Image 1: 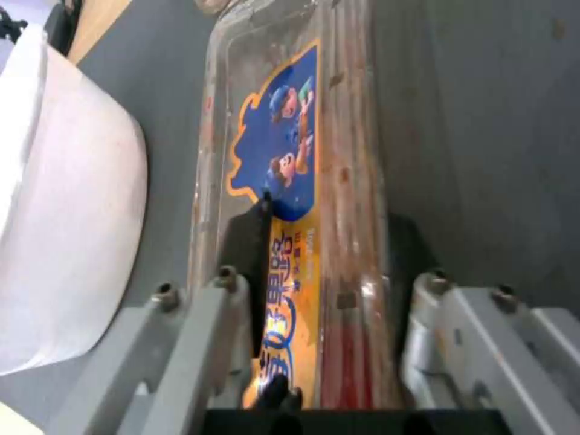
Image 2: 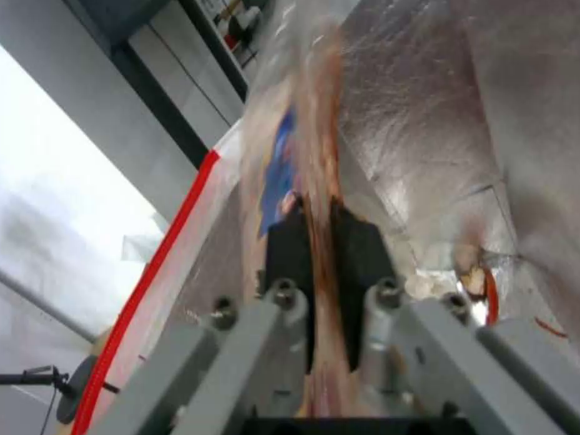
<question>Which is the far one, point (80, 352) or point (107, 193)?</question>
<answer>point (80, 352)</answer>
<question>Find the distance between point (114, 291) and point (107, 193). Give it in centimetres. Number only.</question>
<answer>29.9</answer>
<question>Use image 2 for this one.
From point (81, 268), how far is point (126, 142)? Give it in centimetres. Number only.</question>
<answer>35.6</answer>
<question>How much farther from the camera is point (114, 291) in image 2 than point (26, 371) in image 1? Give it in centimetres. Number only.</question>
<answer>60.5</answer>
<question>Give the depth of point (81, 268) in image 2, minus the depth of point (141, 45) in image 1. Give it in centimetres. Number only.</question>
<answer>55.6</answer>
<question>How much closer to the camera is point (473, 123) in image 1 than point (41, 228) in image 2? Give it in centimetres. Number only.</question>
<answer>69.8</answer>
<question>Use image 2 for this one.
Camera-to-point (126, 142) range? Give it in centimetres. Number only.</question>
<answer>75.2</answer>
